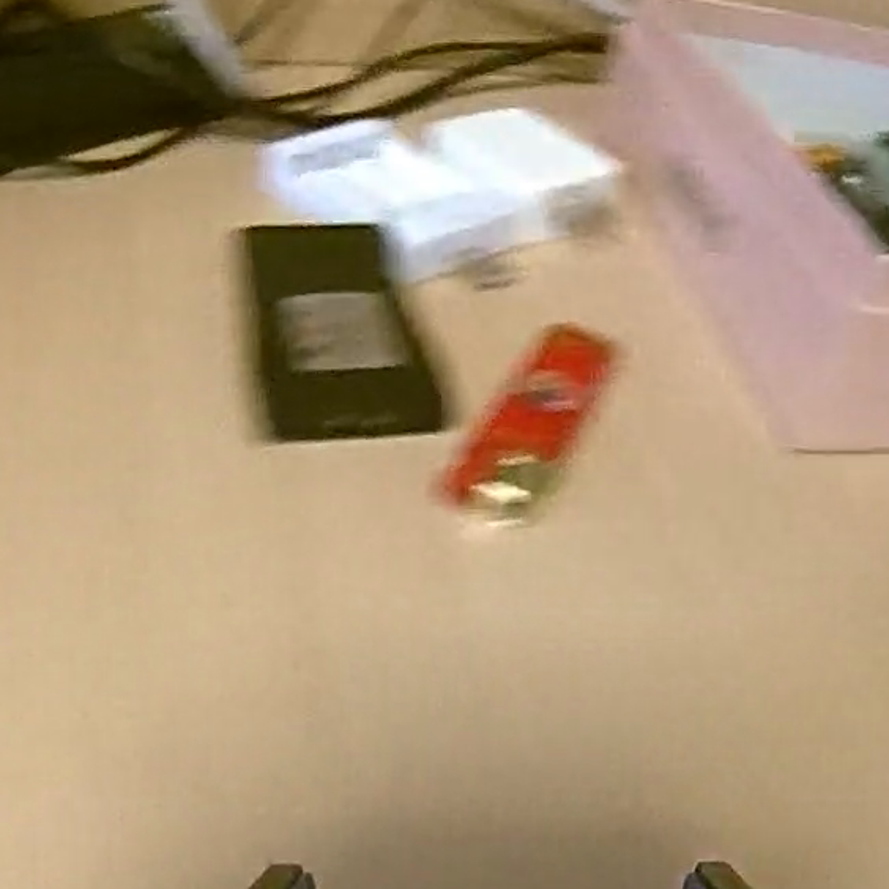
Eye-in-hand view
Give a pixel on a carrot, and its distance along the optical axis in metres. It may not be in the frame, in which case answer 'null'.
null
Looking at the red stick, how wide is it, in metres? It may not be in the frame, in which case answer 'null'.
0.025 m.
